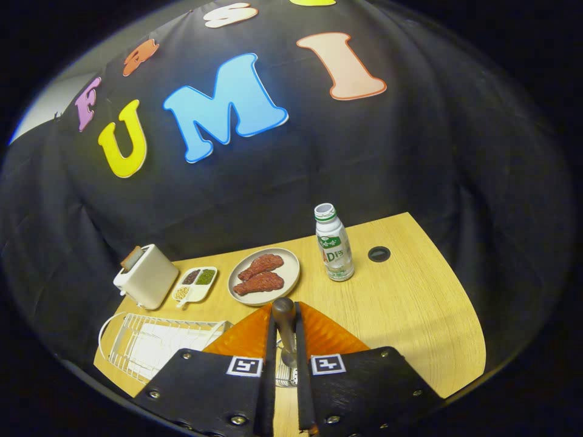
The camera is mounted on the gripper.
Is the bottle @ (334, 244) farther from the camera than the toaster @ (146, 284), or is it the other way around? The toaster.
How far away does the small divided dish @ (195, 284) sit from the point where this was shot (cm)? 53.6 cm.
From this vantage point, how far off is the tabletop @ (409, 303) (cm)? 28.5 cm.
depth from camera for the spot at pixel (265, 130)
Give it in cm. 49.2 cm.
So how far away from us is the spot at pixel (311, 289) in this picture (cm)? 41.1 cm.
Which is closer to where the photo was taken from, the spot at pixel (433, 340) or the spot at pixel (157, 190)? The spot at pixel (433, 340).
Need depth of the spot at pixel (159, 156) from the camera. Give it in cm. 54.3 cm.
Tell me how far it is between the bottle @ (334, 244) and the spot at pixel (160, 294). Give it in cm. 58.6 cm.
